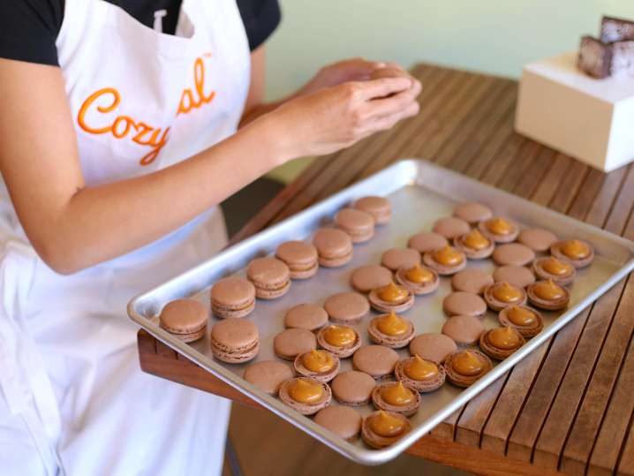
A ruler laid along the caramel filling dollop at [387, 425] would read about 3cm.
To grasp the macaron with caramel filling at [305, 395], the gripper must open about 4cm.
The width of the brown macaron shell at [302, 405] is 4cm.
